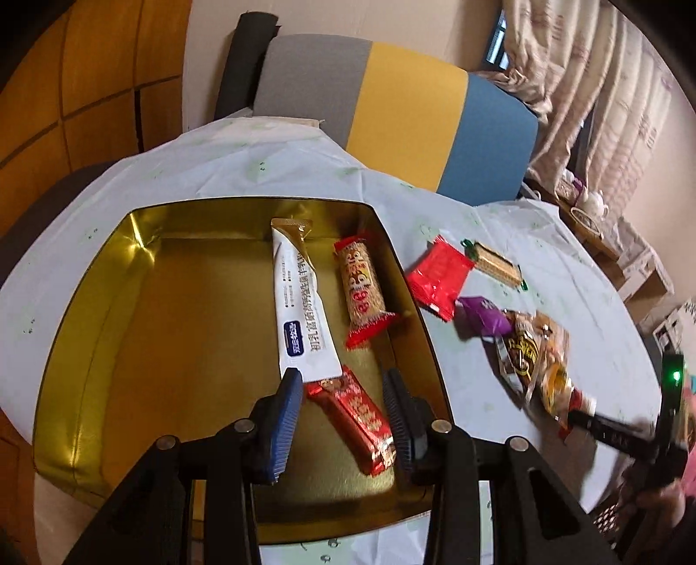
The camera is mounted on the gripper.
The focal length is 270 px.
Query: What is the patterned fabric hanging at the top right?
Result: It is a curtain.
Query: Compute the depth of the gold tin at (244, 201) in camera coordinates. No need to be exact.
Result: Close to 25 cm.
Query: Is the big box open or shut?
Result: The box is open, with no lid on it.
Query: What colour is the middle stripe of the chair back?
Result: Yellow.
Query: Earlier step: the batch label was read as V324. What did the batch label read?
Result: V324.
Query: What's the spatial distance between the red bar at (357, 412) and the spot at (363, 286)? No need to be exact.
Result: Just about 10 cm.
